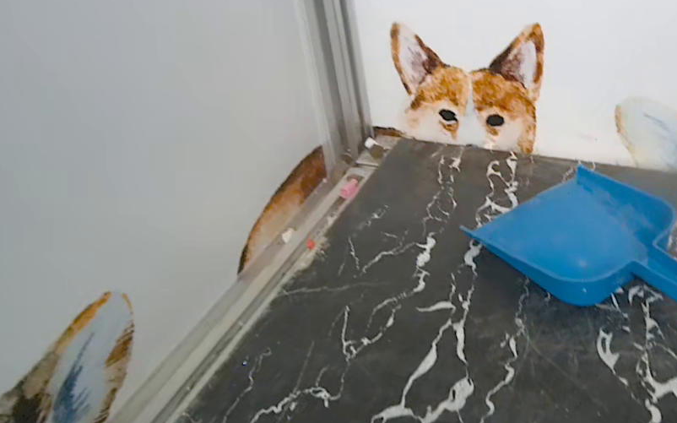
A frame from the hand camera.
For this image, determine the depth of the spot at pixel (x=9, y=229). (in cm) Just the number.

31.8

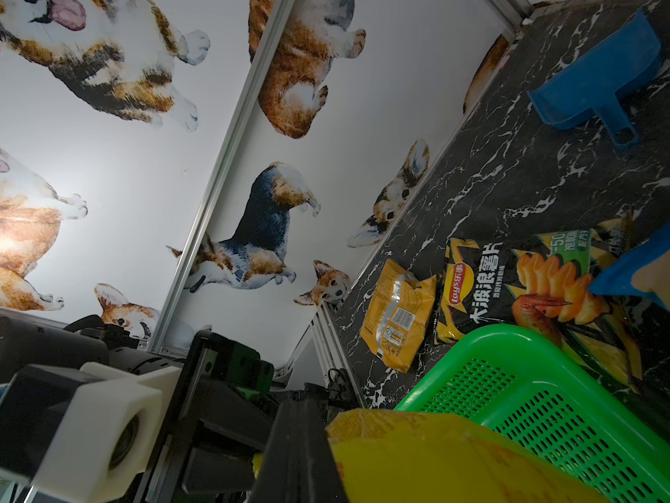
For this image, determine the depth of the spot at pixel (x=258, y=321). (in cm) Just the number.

80.5

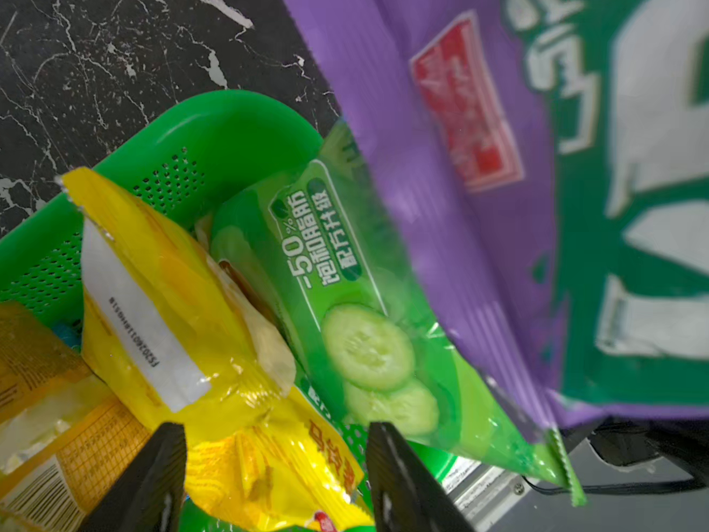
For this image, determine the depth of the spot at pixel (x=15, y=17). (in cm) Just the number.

22.1

